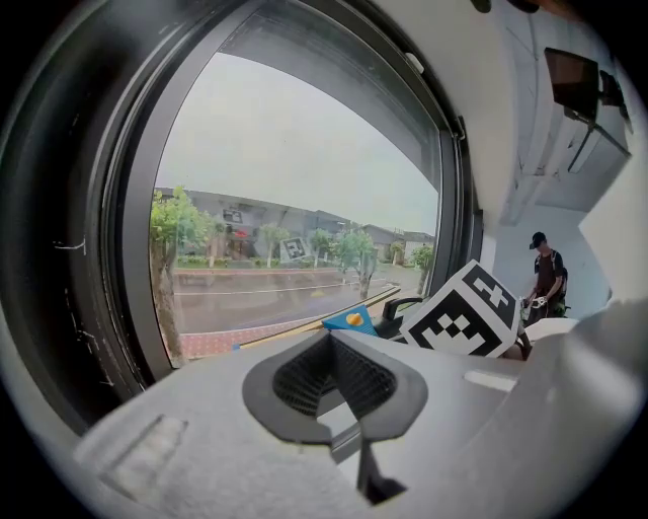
What is the Euclidean distance between point (299, 348) and point (454, 245) in m?
Answer: 0.662
What is the Euclidean distance between point (442, 216) and point (442, 315) in m?
Answer: 0.609
What is the Euclidean distance between point (418, 339) and point (452, 308) in m?
Answer: 0.036
Which one is farther, camera-wise: point (299, 348) or point (454, 245)?
Answer: point (454, 245)
